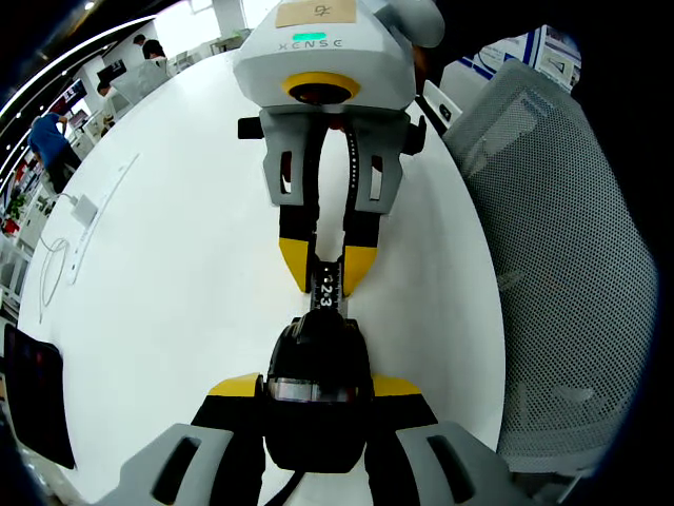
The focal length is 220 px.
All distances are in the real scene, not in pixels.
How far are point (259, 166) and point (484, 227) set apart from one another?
290 millimetres

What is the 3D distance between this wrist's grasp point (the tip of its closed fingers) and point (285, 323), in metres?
0.065

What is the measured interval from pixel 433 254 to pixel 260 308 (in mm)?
158

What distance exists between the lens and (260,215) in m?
0.212

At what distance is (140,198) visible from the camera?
0.244 meters

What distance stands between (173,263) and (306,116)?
0.188 metres

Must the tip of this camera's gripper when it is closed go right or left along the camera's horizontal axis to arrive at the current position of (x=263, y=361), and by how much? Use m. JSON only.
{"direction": "left", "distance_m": 0.051}

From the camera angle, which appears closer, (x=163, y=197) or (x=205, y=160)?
(x=163, y=197)

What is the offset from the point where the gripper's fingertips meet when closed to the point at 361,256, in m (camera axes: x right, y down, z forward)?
(0.020, -0.066, 0.031)

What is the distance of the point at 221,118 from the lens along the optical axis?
0.320 metres

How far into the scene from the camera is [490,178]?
0.707 feet

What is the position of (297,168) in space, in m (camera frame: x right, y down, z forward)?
(-0.018, -0.062, 0.130)

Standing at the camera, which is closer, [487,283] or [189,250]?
[487,283]

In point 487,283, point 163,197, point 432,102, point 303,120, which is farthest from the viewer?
point 432,102

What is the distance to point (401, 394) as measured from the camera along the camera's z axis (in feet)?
0.260

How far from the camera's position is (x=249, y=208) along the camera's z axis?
21.7 cm

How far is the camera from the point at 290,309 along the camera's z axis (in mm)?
173

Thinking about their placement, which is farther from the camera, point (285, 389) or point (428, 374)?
point (428, 374)

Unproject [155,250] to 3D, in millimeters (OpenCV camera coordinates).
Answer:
(-195, -21, 202)

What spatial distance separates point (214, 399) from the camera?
2.79 inches

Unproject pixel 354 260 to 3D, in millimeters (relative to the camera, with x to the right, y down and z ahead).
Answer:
(19, -5, 149)

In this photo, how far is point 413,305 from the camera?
0.171 meters

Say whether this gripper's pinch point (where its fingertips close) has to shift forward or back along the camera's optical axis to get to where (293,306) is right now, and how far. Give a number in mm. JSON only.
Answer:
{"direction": "forward", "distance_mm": 58}

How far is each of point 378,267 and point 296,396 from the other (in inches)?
5.25

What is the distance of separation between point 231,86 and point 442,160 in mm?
565

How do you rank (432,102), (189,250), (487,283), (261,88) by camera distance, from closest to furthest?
(261,88) < (487,283) < (189,250) < (432,102)

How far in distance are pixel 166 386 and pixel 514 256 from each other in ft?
1.217
